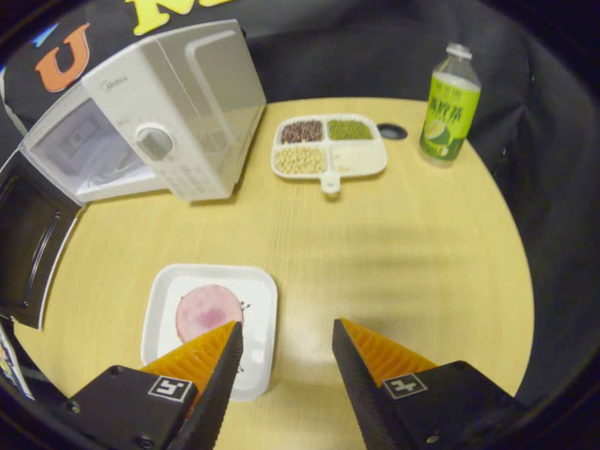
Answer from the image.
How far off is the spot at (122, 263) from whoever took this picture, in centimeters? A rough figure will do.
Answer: 27 cm
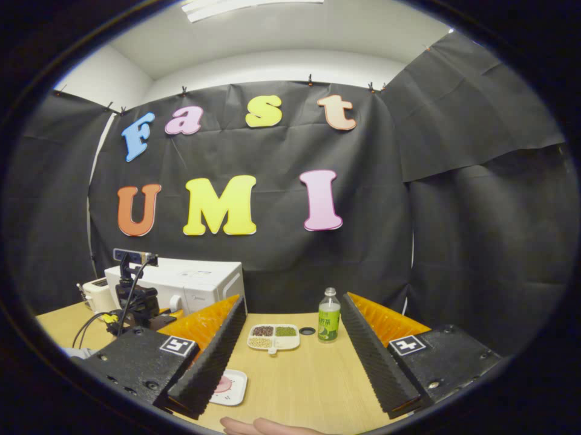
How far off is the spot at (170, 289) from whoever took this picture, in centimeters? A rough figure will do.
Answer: 39 cm
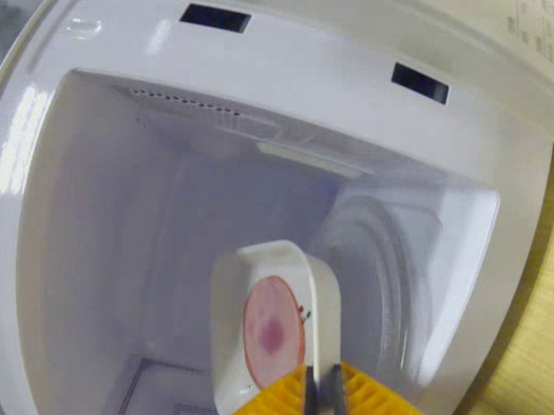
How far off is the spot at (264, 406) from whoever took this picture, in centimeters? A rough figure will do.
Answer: 10 cm
